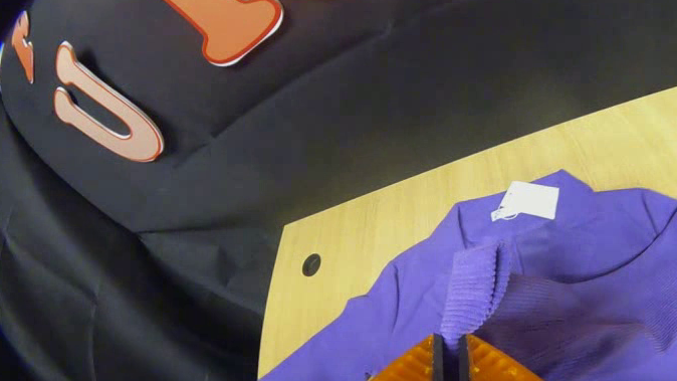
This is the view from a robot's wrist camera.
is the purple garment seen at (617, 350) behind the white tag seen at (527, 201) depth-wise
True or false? false
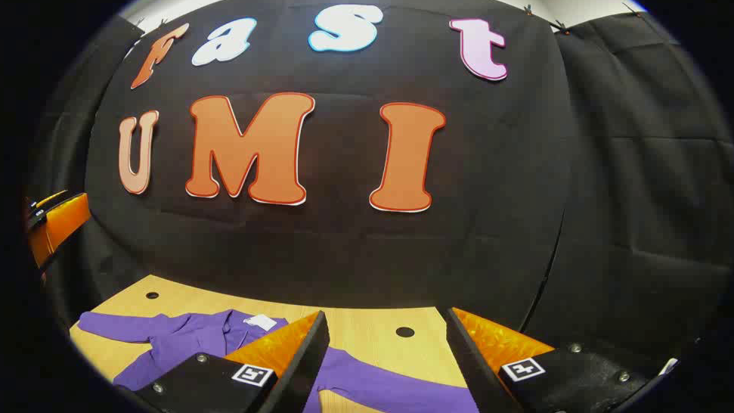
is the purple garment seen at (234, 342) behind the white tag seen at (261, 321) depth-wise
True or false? false
